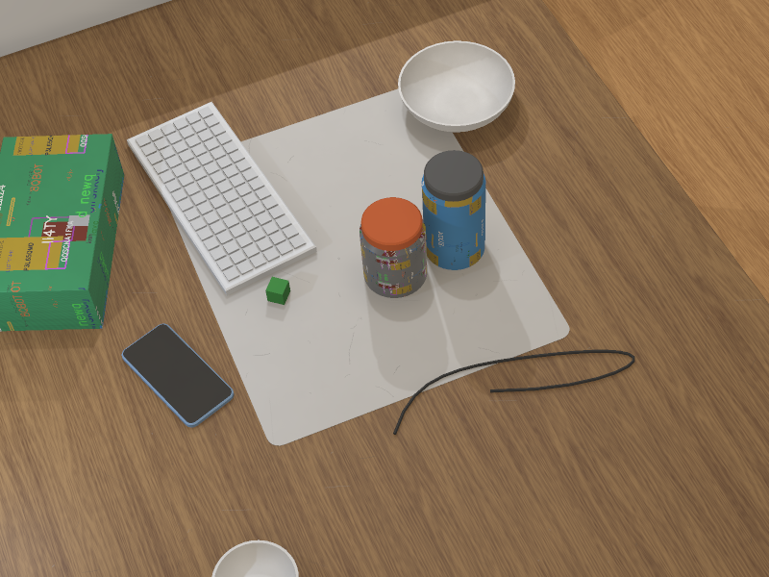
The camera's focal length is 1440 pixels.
The keyboard seen at (221, 198) is at a depth of 6.2 ft.
The box seen at (57, 230) is at a depth of 5.8 ft.
The block seen at (278, 290) is at a depth of 5.8 ft.
The surface at (441, 117) is at a depth of 6.4 ft.
The surface at (61, 317) is at a depth of 5.8 ft.
The surface at (530, 84) is at a depth of 6.6 ft.
